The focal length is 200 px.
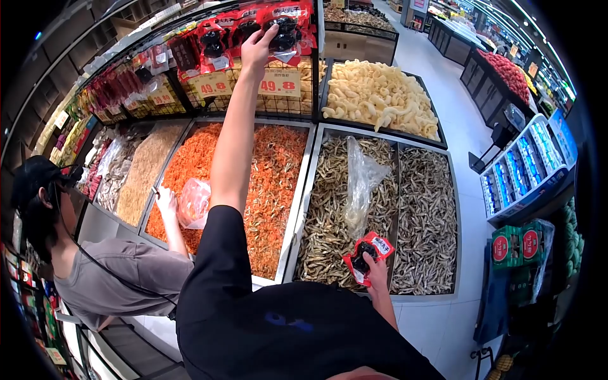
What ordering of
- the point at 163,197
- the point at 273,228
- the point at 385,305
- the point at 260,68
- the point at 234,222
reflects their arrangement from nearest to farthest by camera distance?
the point at 234,222, the point at 260,68, the point at 385,305, the point at 163,197, the point at 273,228

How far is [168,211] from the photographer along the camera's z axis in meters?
0.561

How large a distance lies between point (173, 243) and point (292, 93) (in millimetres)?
791

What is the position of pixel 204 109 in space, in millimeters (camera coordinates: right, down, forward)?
(-588, -545, 1127)

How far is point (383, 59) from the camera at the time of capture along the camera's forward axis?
2.113 m

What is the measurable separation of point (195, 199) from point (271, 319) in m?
0.657

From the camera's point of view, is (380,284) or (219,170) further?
(380,284)

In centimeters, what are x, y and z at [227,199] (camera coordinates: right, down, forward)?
(-11.4, 1.5, 32.7)

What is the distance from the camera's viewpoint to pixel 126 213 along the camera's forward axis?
2.757ft

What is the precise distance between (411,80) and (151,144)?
1.781 m

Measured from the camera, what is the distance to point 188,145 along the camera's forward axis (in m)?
0.847

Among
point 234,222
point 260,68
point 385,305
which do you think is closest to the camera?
point 234,222

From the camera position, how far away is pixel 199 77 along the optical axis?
2.622 ft

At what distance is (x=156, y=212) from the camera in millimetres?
821

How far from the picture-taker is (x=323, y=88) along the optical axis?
111.2cm

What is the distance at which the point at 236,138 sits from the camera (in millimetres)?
338

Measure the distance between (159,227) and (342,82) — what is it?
1.335 m

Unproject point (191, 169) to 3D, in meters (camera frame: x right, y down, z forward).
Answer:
(-0.485, -0.103, 0.841)

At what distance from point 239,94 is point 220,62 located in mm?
262

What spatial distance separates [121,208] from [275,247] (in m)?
1.029

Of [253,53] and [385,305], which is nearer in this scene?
[253,53]

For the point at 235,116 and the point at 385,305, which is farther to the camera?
the point at 385,305

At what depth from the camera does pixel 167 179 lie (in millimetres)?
825
